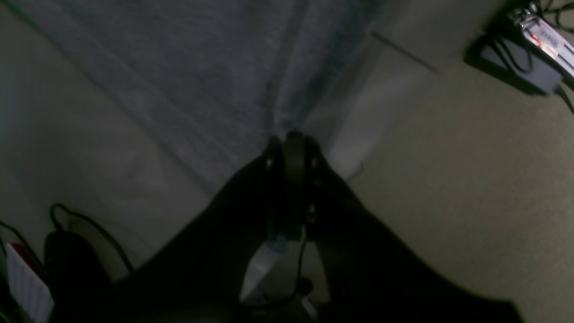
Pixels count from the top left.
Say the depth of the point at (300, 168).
94 millimetres

